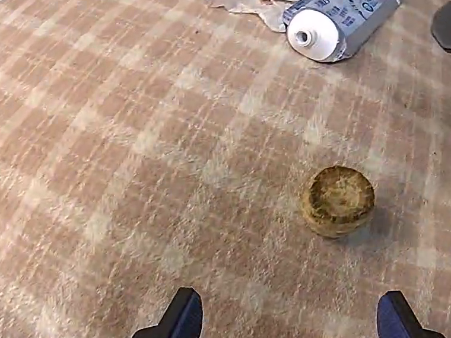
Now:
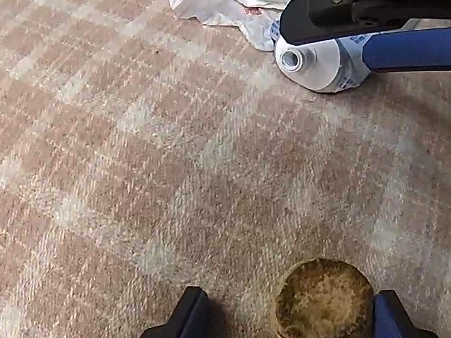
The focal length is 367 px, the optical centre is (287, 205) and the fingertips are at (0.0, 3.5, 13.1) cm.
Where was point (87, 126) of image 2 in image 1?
[151, 84]
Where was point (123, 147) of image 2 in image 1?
[181, 98]
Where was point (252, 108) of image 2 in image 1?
[274, 72]
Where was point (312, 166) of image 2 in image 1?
[320, 113]
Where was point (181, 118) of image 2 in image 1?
[223, 79]
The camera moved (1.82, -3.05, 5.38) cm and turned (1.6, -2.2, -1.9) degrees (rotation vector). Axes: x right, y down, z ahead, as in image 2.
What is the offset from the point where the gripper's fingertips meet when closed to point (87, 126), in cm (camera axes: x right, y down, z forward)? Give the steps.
In image 1: (151, 84)
Lens distortion: too large to triangulate
Depth by eye ~ 13.5 cm
Right of the camera ~ -8.4 cm
Down from the camera ~ -3.3 cm
Offset = (right, down, depth) - fingertips = (-8.4, -3.3, 13.5) - (0.0, 3.5, 13.1) = (-8.4, -6.8, 0.4) cm
Between the fingers? no
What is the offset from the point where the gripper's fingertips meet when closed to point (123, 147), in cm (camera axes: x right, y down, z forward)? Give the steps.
In image 1: (181, 98)
Lens distortion: too large to triangulate
Depth by eye ~ 13.6 cm
Right of the camera ~ -6.6 cm
Down from the camera ~ -2.3 cm
Offset = (right, down, depth) - fingertips = (-6.6, -2.3, 13.6) - (0.0, 3.5, 13.1) = (-6.6, -5.8, 0.5) cm
Between the fingers? no
